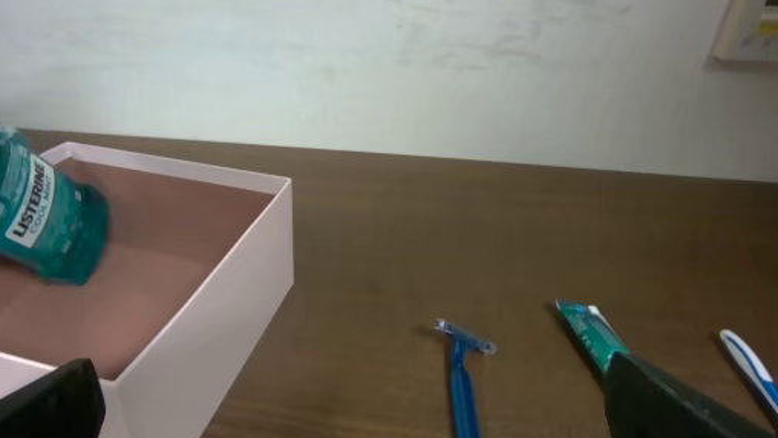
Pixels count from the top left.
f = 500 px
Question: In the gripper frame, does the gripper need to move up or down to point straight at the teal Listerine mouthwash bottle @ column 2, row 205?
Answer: down

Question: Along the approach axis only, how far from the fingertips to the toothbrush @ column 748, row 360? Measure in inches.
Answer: 7.1 inches

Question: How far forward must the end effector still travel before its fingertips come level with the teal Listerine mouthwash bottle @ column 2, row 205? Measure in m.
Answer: 0.185 metres

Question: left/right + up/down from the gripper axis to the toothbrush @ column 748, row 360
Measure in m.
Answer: right: 0.267 metres and down: 0.157 metres

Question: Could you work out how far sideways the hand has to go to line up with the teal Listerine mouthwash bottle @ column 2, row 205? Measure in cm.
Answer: left: 19.6 centimetres

